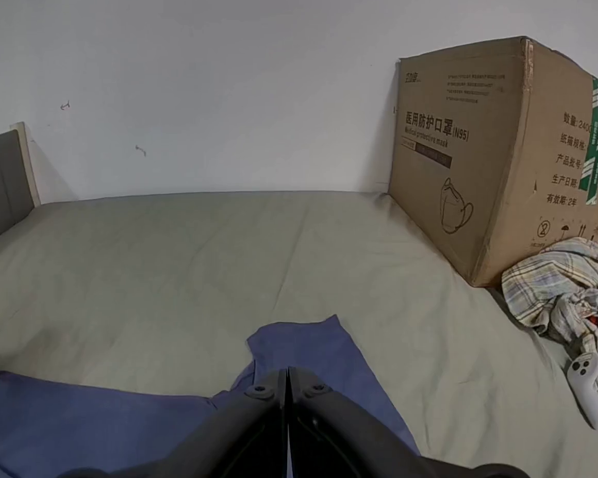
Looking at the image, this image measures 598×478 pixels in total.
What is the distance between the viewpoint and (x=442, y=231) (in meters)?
0.676

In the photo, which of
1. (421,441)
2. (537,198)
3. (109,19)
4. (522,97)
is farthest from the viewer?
(109,19)

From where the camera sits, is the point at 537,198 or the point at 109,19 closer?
the point at 537,198

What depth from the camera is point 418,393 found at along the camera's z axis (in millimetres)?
323

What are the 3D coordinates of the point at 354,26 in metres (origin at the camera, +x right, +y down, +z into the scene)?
(0.187, -0.709, 0.799)

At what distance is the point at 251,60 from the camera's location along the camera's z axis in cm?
84.2

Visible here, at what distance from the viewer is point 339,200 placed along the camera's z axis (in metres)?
0.954

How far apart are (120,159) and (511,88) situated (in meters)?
1.198

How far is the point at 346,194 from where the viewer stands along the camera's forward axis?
101.4 cm

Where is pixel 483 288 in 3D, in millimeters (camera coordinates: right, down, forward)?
(388, 102, 533)

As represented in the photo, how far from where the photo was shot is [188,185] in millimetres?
1026

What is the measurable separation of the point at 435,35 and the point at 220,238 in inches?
39.30

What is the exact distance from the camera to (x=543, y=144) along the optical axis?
0.396 m

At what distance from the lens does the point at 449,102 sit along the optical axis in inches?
23.77

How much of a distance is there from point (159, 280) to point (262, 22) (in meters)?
0.845

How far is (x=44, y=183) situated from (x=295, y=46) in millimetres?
1180

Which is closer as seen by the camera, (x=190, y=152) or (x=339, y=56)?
(x=339, y=56)

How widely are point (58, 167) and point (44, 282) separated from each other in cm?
74.5

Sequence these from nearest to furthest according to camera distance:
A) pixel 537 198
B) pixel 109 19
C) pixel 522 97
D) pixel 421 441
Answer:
pixel 421 441 < pixel 522 97 < pixel 537 198 < pixel 109 19

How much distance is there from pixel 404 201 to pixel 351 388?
0.718 metres

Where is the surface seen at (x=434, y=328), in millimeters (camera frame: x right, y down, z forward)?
(220, 145, 430)

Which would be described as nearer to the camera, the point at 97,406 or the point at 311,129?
the point at 97,406

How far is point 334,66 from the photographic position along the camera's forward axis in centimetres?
86.8
